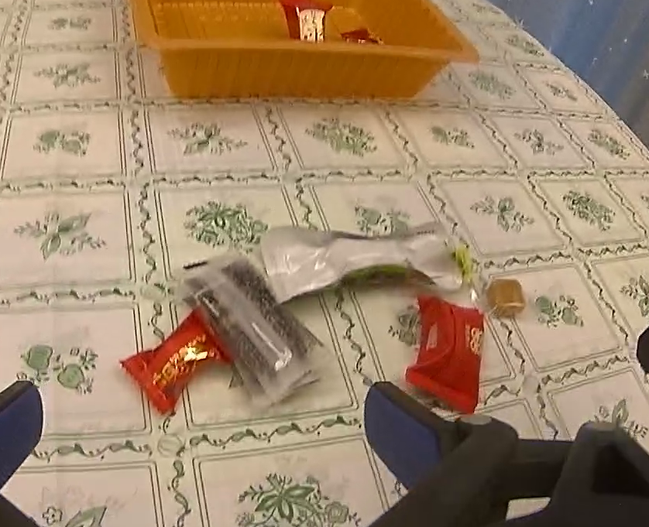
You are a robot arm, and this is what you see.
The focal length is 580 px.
more distant of the spot at x=148, y=515 / the spot at x=299, y=102: the spot at x=299, y=102
the spot at x=501, y=344 camera distance: 335 mm
closer: the spot at x=252, y=8 or the spot at x=69, y=171: the spot at x=69, y=171
distance the spot at x=69, y=171 to the spot at x=252, y=8: 291 mm
depth gap the spot at x=391, y=207 vs the spot at x=194, y=433: 136 mm
distance from the spot at x=501, y=344 to the spot at x=391, y=207: 119 mm
